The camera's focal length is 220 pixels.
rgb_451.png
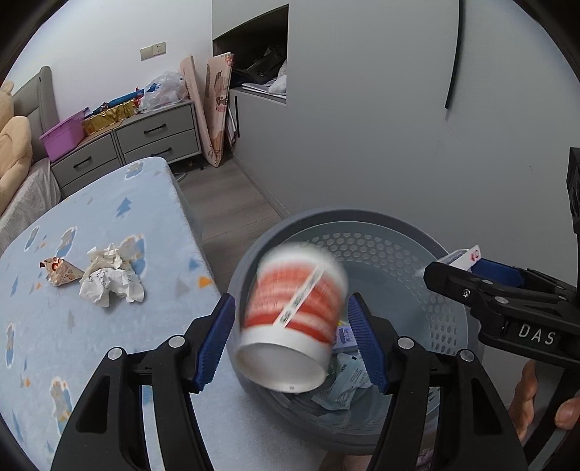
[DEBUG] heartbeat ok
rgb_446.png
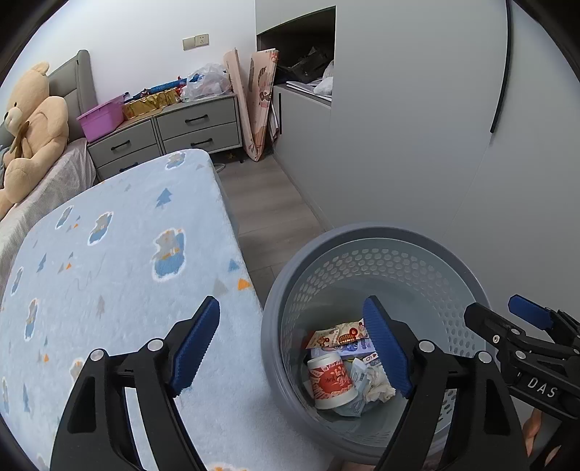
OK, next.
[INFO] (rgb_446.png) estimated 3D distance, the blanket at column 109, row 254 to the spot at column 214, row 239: 187 millimeters
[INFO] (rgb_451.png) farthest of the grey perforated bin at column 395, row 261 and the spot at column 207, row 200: the spot at column 207, row 200
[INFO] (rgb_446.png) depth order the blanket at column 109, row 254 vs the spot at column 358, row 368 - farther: the spot at column 358, row 368
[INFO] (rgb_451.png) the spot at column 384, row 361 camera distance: 68 millimeters
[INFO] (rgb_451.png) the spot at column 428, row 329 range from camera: 247 millimeters
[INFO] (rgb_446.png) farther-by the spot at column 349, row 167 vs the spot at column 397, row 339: 554 millimeters
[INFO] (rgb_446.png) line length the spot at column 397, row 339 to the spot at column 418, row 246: 218 millimeters
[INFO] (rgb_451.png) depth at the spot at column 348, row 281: 348 millimeters
